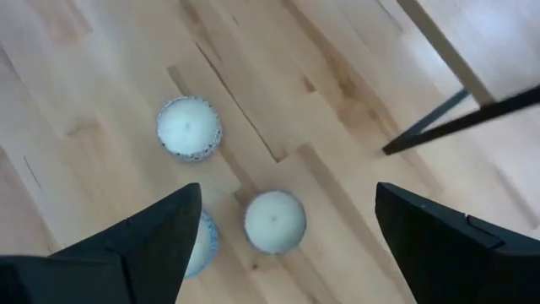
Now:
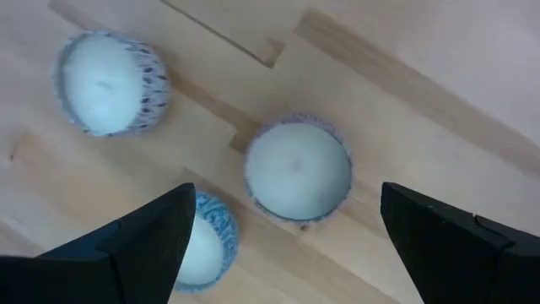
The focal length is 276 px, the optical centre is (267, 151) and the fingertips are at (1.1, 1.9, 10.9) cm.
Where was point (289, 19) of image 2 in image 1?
[297, 141]
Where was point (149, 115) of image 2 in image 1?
[204, 154]
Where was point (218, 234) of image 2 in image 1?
[211, 241]
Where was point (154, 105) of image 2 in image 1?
[210, 150]
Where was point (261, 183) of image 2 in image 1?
[252, 221]
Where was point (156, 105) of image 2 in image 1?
[210, 150]
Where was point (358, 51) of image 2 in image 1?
[324, 175]
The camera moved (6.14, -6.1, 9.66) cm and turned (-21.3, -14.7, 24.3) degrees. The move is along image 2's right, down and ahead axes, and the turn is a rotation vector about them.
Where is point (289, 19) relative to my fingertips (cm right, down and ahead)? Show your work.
Match in image 1: (297, 141)
Lens distortion: small
With the camera's turn undone = (297, 141) rotated by (21.3, 14.7, -24.3) degrees = (346, -1)
Shift in x = 346 − 289 = 57 px
Pixels from centre = 346 − 267 = 79 px
Depth = (focal length × move right − pixels from centre × move ahead) / shift = (276 × 6.14 − 79 × 9.66) / 57 = (1694.64 − 763.14) / 57 = 931.5 / 57 = 16.3 cm
Right of the camera = (x − centre x) × depth / focal length = (289 − 267) × 16.3 / 276 = 1.3 cm
Down from the camera = (y − centre y) × depth / focal length = (19 − 151) × 16.3 / 276 = -7.8 cm
From the fingertips = (right, down, depth) − fingertips = (1.3, -7.8, 16.3) − (1.1, 1.9, 10.9) = (0.2, -9.7, 5.4) cm
If I closed now, would that point be between the fingertips? no
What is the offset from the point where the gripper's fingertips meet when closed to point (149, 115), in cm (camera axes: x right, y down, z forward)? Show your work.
Match in image 1: (204, 154)
Lens distortion: small
With the camera's turn undone = (204, 154) rotated by (21.3, 14.7, -24.3) degrees = (258, 63)
Shift in x = 258 − 149 = 109 px
Pixels from centre = 258 − 267 = -9 px
Depth = (focal length × move right − pixels from centre × move ahead) / shift = (276 × 6.14 − (-9) × 9.66) / 109 = (1694.64 − (-86.94)) / 109 = 1781.58 / 109 = 16.3 cm
Right of the camera = (x − centre x) × depth / focal length = (149 − 267) × 16.3 / 276 = -7.0 cm
Down from the camera = (y − centre y) × depth / focal length = (115 − 151) × 16.3 / 276 = -2.1 cm
From the fingertips = (right, down, depth) − fingertips = (-7.0, -2.1, 16.3) − (1.1, 1.9, 10.9) = (-8.1, -4.0, 5.4) cm
If I closed now, would that point be between the fingertips? no
